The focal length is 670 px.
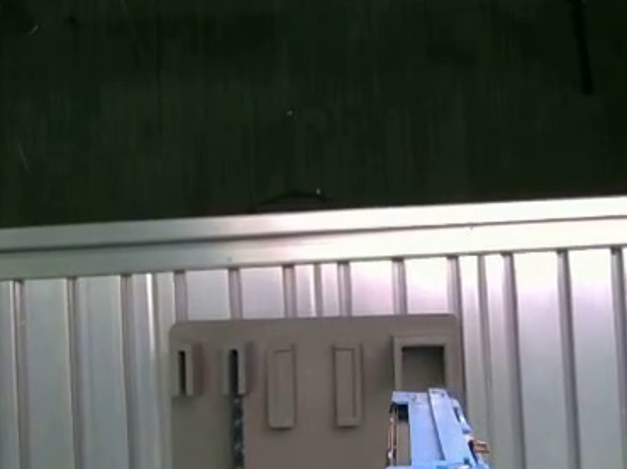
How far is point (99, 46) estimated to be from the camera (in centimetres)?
139.7

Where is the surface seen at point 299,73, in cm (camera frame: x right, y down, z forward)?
(-2.5, -31.6, 134.7)

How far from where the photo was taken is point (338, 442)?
468mm

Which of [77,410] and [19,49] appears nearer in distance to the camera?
[77,410]

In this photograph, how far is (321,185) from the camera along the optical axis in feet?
4.350

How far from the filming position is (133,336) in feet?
1.645

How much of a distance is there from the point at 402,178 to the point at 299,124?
22.9 cm

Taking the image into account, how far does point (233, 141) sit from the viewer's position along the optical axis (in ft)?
4.439

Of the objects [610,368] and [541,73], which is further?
[541,73]

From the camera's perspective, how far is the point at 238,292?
0.495m

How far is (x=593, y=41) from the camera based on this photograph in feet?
4.226

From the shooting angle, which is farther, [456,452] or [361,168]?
[361,168]

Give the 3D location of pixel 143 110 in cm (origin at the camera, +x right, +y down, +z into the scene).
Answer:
(-33.0, -24.2, 137.8)

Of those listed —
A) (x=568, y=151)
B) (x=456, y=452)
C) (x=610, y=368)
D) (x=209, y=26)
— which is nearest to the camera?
(x=456, y=452)

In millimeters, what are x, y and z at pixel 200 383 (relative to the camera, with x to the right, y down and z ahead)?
(-77, 104, 476)

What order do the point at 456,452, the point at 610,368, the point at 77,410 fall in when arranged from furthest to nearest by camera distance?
the point at 77,410 → the point at 610,368 → the point at 456,452

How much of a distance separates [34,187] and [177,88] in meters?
0.339

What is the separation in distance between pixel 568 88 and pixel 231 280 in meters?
1.021

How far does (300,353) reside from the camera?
476 mm

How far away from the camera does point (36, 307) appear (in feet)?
1.678

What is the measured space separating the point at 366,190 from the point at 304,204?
0.409 feet

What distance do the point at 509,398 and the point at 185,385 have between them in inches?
8.94

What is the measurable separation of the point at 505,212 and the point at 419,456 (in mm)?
333
